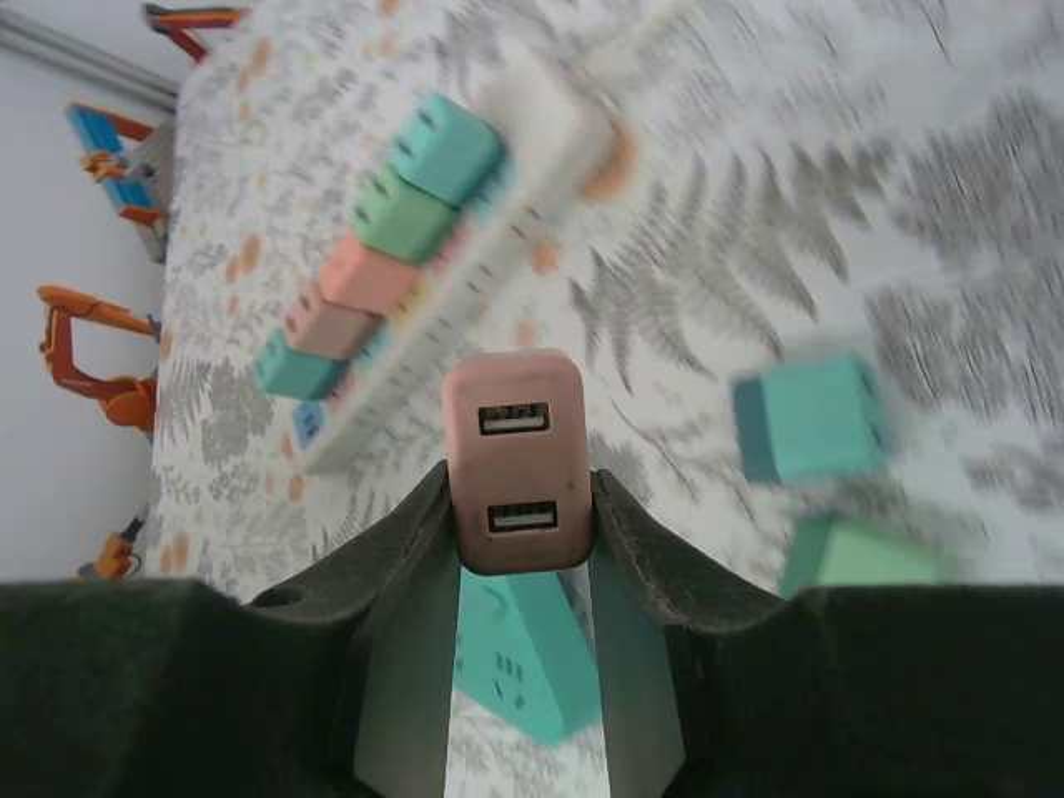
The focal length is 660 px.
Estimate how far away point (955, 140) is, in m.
0.23
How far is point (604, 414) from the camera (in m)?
0.32
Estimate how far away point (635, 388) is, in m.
0.31
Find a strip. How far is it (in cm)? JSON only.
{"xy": [552, 137], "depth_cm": 31.6}
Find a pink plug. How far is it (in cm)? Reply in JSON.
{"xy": [516, 439], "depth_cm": 11.4}
